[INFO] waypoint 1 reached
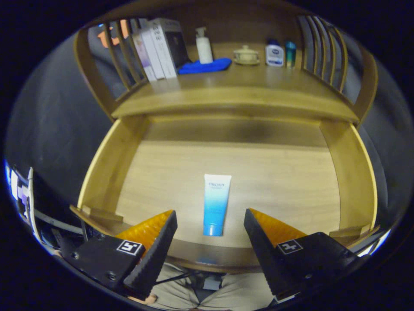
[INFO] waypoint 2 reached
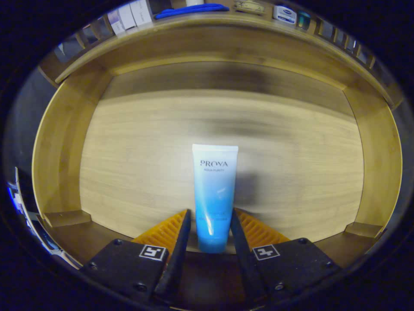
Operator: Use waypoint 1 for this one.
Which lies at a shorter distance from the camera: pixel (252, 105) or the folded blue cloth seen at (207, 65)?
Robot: Pixel (252, 105).
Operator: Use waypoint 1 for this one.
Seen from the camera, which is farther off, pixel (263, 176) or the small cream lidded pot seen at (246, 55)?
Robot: The small cream lidded pot seen at (246, 55).
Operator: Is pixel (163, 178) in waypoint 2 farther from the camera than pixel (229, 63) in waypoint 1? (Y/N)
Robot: N.
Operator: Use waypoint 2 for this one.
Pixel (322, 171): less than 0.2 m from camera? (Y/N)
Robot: Y.
